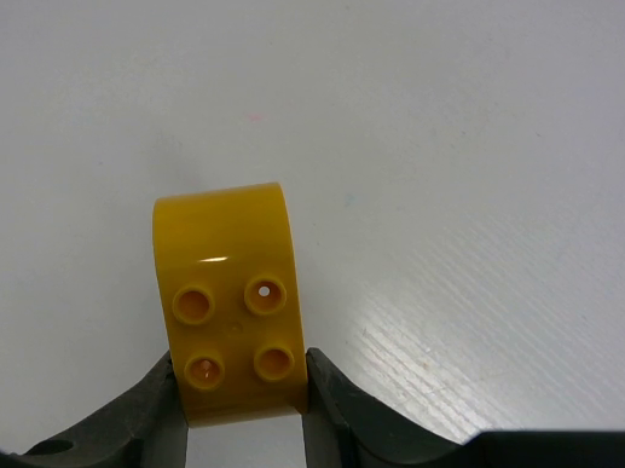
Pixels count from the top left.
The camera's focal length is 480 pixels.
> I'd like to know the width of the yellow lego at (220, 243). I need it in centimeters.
3.2 centimeters
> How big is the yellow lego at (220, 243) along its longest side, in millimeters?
57 millimeters
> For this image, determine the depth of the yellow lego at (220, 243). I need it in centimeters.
11.1 centimeters
